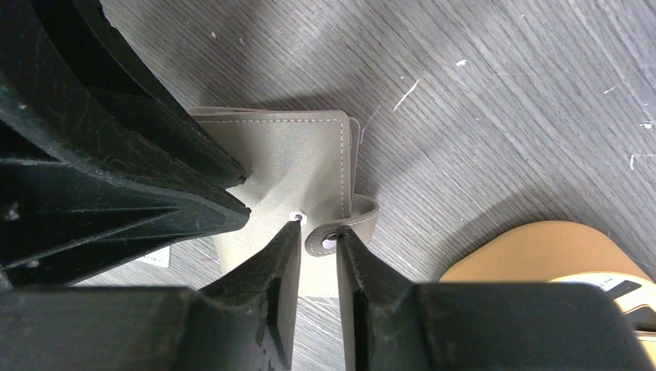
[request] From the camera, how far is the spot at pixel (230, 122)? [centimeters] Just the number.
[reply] 14.2
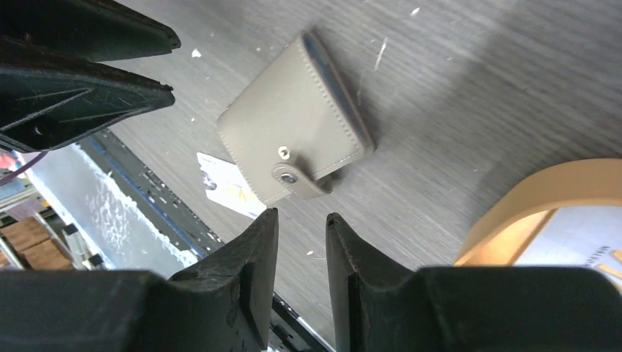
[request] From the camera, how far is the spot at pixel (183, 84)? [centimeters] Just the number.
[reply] 27.2
